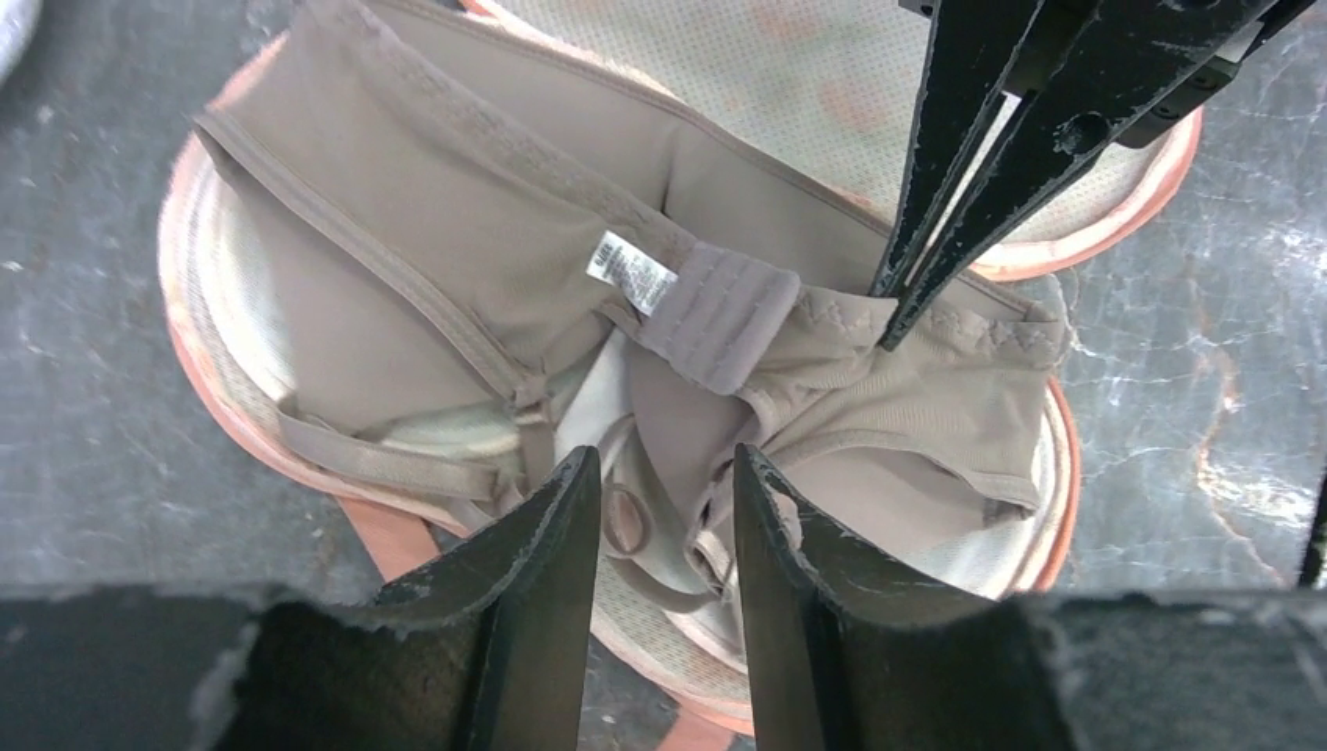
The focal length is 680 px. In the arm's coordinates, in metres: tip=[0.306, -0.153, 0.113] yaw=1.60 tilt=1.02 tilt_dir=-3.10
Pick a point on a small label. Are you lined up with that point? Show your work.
Small label: at (623, 266)
Spot straight below the gripper: (669, 464)
Gap right in the image ≈ -0.014 m
Gap up in the image ≈ 0.060 m
Image right, in the arm's axes = (cos(yaw), sin(yaw)) = (cos(1.60), sin(1.60)) = (-0.029, 1.000)
Image up, in the arm's axes = (-sin(yaw), cos(yaw)) = (-1.000, -0.029)
Move = gap right × image right + gap up × image up = -0.014 × (-0.029, 1.000) + 0.060 × (-1.000, -0.029) = (-0.060, -0.016) m
New position = tip + move = (0.306, -0.153) + (-0.060, -0.016) = (0.246, -0.169) m
Length of the move = √((-0.060)² + (-0.016)²) = 0.062 m
Lined up (within 0.02 m)? 0.062 ≥ 0.02, so no
